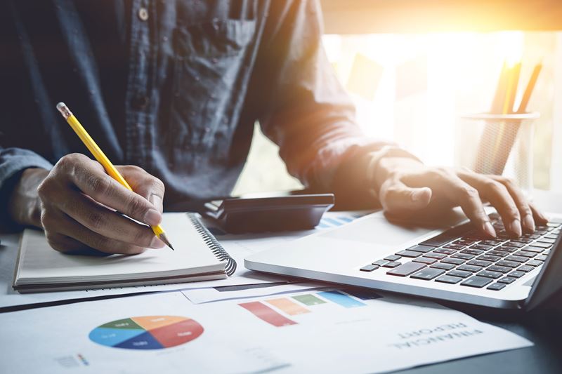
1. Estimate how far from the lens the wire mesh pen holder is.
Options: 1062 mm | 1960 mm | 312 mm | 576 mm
1062 mm
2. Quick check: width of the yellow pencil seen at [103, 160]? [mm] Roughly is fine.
8 mm.
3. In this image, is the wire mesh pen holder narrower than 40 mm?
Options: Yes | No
No
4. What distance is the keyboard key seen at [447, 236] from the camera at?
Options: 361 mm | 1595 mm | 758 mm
758 mm
